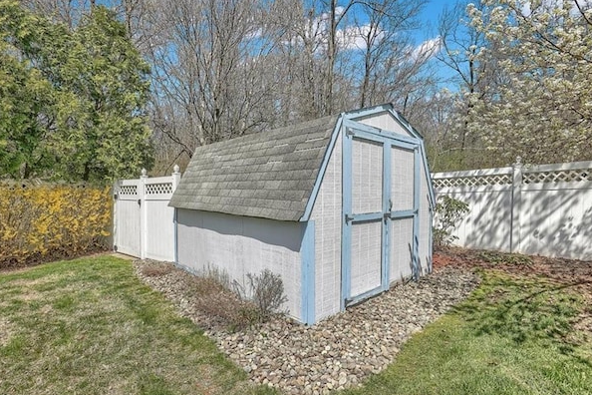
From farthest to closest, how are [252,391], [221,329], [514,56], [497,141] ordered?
[497,141] > [514,56] > [221,329] > [252,391]

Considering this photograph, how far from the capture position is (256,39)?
11.3m

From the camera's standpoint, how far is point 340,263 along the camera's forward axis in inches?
167

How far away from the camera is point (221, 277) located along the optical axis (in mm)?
5281

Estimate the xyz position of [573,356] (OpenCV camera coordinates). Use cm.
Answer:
(290, 166, 328)

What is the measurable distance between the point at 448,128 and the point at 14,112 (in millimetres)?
14142

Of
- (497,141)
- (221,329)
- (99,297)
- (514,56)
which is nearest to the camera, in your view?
(221,329)

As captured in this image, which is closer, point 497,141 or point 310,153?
point 310,153

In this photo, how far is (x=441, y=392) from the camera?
2746mm

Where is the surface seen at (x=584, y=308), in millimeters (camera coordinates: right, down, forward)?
(4093, 1579, 4466)

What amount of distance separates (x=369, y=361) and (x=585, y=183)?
6665 mm

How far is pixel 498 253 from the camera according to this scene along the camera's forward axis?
758 centimetres

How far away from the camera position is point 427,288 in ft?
18.1

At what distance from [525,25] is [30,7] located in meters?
13.6

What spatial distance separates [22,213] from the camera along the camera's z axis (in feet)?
23.7

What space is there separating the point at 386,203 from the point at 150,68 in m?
9.03

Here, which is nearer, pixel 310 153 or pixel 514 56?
pixel 310 153

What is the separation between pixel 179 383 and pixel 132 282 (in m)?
3.78

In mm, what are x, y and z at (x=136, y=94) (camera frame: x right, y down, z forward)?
(-4801, -3090, 9333)

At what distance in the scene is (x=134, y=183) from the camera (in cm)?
828

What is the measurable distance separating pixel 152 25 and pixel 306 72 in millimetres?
5731

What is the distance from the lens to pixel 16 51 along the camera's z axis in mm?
7608

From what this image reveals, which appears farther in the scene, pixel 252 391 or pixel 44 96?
pixel 44 96
